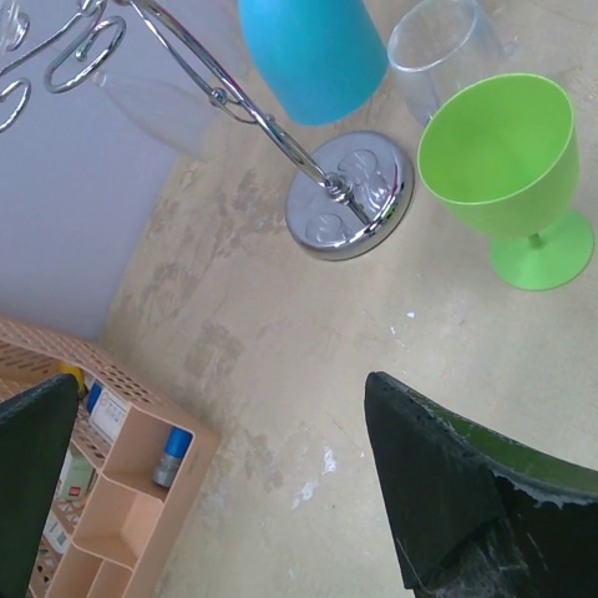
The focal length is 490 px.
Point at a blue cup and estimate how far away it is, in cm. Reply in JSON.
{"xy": [319, 55], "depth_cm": 29.4}
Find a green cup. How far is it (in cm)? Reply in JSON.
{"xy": [498, 148], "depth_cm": 32.2}
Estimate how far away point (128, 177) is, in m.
0.738
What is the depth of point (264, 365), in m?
0.538
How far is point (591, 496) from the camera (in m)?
0.056
